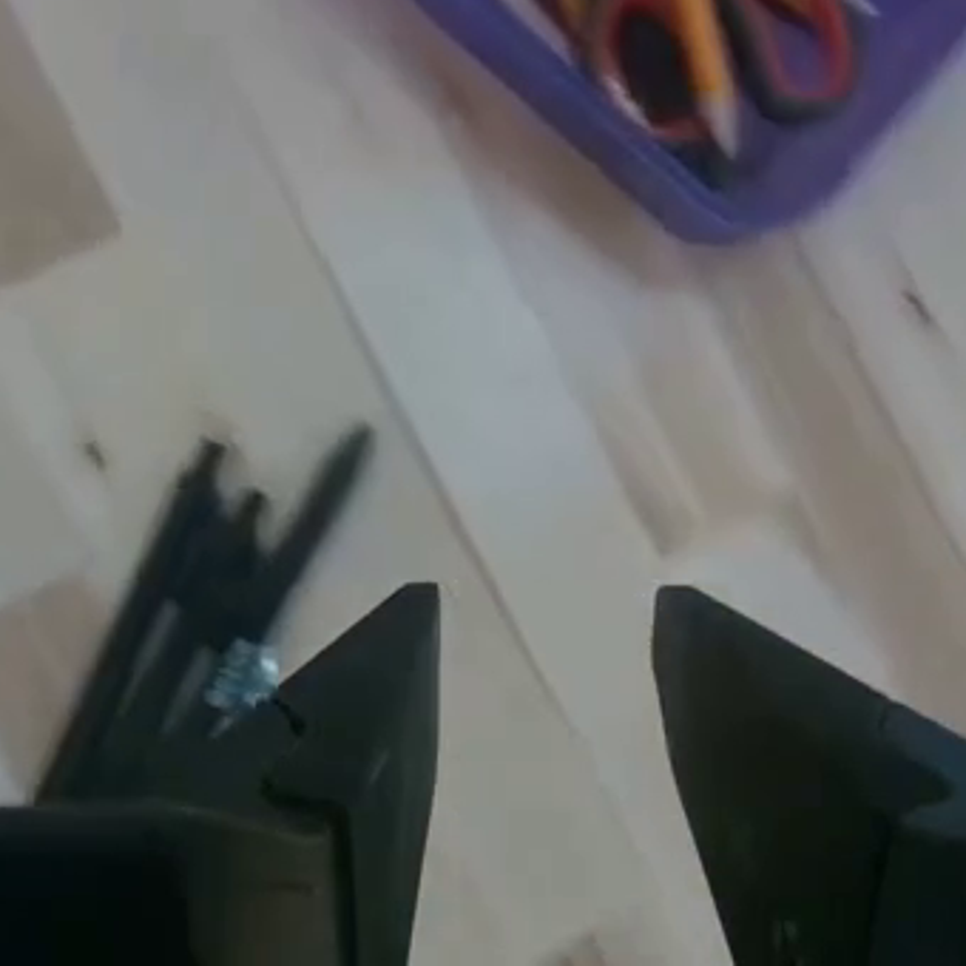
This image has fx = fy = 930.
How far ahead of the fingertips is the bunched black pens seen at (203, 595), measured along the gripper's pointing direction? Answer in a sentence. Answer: The gripper's remaining advance to be level with the bunched black pens seen at (203, 595) is 11.7cm.
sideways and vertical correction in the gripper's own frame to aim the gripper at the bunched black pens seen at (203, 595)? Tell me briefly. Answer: You'd move 7.9cm left and 6.1cm down.
